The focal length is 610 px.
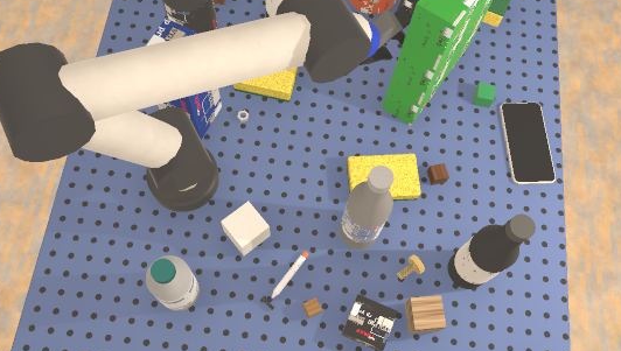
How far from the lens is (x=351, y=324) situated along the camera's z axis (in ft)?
2.847

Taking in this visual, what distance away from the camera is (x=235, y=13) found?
108.4cm

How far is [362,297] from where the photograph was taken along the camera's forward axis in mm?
882

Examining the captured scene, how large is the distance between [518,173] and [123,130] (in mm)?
621

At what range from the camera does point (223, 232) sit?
938 mm

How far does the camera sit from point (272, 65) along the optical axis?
0.687 m

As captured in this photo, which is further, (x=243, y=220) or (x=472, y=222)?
(x=472, y=222)

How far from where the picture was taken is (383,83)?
1.046 m

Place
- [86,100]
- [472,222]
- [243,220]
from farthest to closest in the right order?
1. [472,222]
2. [243,220]
3. [86,100]

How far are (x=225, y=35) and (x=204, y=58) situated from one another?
37 mm

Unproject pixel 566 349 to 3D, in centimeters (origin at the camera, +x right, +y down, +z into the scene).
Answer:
(37.3, 25.3, 89.9)

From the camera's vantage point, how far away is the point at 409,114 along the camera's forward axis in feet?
3.253

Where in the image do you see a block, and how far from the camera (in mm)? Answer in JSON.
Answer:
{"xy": [425, 314], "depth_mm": 863}

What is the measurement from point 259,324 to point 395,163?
321 mm

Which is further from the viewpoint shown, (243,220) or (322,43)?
(243,220)

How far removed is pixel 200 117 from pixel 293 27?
0.998ft

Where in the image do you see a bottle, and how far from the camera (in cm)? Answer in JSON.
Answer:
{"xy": [489, 252], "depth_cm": 78.1}

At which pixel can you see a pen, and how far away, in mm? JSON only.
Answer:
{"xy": [290, 274], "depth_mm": 910}

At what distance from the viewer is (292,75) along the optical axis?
1005mm

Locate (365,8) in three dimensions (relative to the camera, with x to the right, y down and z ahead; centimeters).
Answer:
(9.7, -29.4, 107.8)
